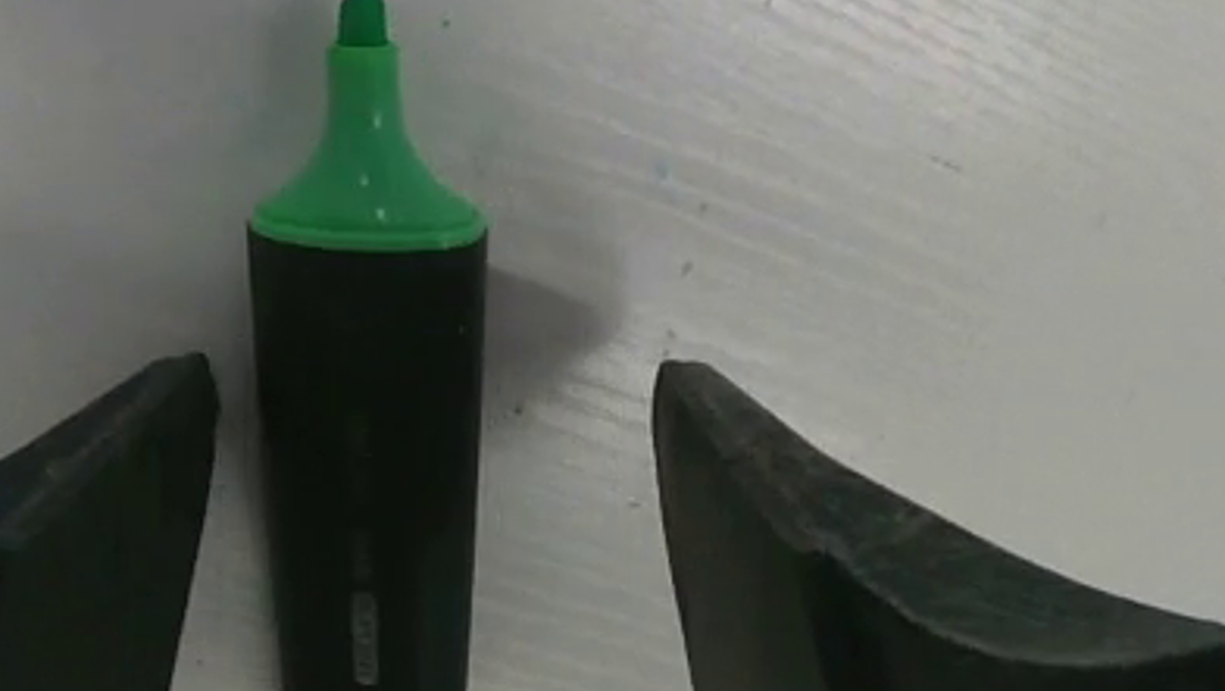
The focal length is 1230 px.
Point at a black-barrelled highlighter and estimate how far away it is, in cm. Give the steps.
Position in the image: (367, 470)
Edges: (257, 378), (482, 378)
Apparent size = 482 − 257 = 225 px
Real size ≈ 2.6 cm
Depth = focal length × real size ÷ apparent size = 1230 × 2.6 ÷ 225 = 14.2 cm
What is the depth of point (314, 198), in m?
0.131
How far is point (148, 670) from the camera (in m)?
0.121
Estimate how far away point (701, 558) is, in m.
0.119
